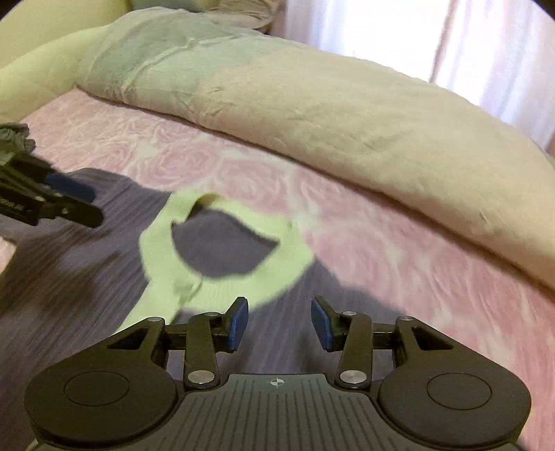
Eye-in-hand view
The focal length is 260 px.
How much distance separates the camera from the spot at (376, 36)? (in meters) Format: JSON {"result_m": 1.011}
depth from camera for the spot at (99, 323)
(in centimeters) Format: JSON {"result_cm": 18.1}
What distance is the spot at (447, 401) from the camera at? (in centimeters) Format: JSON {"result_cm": 4.1}
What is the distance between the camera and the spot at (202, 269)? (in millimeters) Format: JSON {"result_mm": 231}
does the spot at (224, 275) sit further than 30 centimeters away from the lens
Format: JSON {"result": false}
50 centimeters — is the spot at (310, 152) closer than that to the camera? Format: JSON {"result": true}
